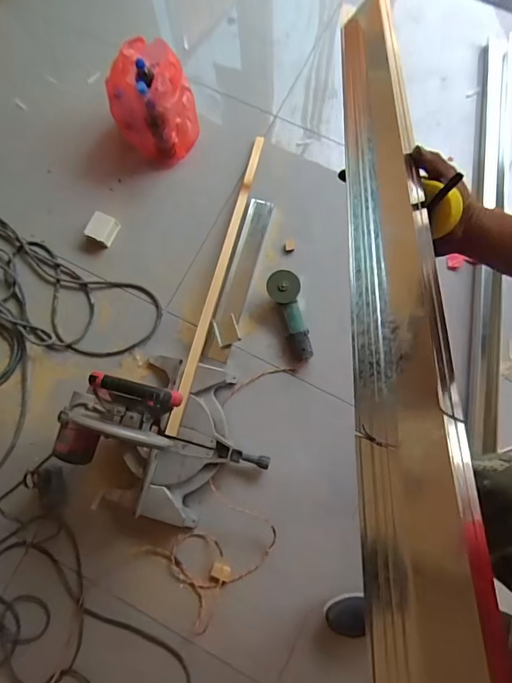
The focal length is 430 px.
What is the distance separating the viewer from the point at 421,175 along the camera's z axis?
19.30 inches

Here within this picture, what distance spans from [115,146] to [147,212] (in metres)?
0.232

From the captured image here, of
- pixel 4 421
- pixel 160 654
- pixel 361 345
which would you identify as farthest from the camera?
pixel 4 421

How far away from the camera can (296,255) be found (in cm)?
142.3

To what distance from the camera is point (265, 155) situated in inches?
63.36

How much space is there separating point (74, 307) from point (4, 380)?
304 mm

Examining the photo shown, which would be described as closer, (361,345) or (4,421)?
(361,345)

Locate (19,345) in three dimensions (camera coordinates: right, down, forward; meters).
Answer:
(-0.724, 0.014, 1.318)

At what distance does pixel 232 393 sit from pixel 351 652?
0.777m

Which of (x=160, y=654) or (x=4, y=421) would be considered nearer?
(x=160, y=654)

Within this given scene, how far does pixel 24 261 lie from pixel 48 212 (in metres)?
0.175

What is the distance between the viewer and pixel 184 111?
136.0cm

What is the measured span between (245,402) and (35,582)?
772 mm

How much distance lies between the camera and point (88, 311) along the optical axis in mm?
1333

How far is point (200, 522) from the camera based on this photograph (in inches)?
48.06

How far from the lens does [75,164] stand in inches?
55.29

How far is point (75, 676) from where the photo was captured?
114.8 cm

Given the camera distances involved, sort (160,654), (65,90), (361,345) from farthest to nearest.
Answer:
1. (65,90)
2. (160,654)
3. (361,345)

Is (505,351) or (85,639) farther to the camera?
(505,351)

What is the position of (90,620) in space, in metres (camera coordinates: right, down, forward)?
(-0.457, 0.771, 1.189)

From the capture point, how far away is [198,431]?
122.5 cm

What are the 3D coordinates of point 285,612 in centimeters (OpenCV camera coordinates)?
(8.1, 75.2, 119.6)

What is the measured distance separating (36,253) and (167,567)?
1.040 meters
